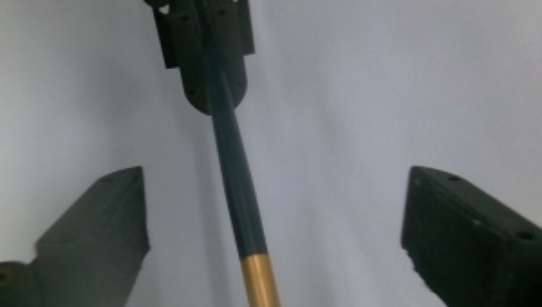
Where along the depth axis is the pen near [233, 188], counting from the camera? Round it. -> It's 0.10 m away.
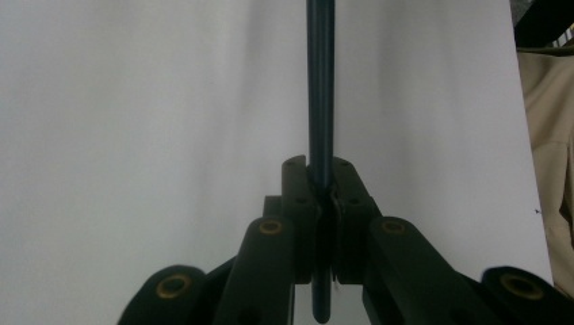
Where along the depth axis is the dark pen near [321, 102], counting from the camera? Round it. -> It's 0.08 m away.
